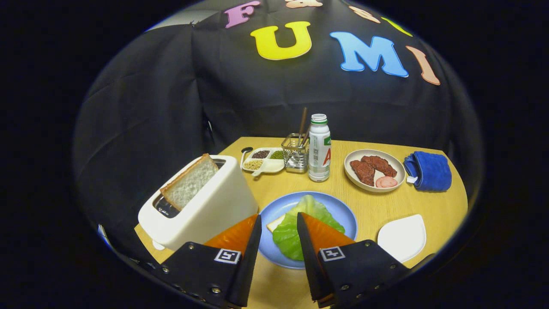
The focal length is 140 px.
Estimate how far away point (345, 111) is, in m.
0.566
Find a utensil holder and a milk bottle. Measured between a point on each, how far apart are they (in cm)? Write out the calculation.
Utensil holder: pixel (295, 158), depth ≈ 43.3 cm
Milk bottle: pixel (319, 147), depth ≈ 33.4 cm
Gap in the image plane ≈ 5.6 cm
Depth gap = 43.3 - 33.4 = 9.9 cm
Straight-line distance = √(gap in the image plane² + depth gap²) = √(5.6² + 9.9²) = 11.4 cm
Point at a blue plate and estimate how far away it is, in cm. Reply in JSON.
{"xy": [343, 212], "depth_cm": 26.3}
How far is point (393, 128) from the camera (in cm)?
50.9
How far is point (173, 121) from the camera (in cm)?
64.6
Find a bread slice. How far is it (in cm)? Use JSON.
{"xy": [189, 182], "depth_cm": 18.4}
